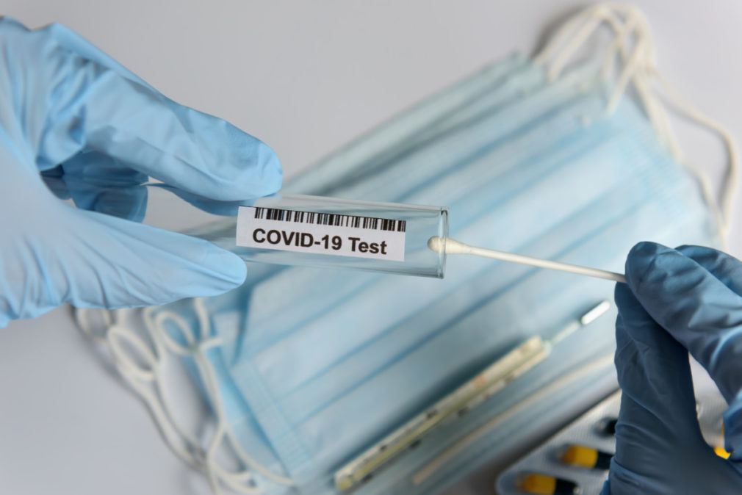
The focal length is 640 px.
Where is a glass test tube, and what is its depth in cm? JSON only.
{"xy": [283, 225], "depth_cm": 16.1}
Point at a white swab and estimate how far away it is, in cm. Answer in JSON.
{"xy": [518, 258], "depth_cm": 16.4}
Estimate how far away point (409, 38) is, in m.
0.243
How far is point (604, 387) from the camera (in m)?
0.223
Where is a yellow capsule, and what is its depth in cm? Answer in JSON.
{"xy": [585, 457], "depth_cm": 20.8}
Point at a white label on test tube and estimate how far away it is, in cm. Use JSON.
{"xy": [319, 233], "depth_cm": 15.9}
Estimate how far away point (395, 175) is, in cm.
22.0
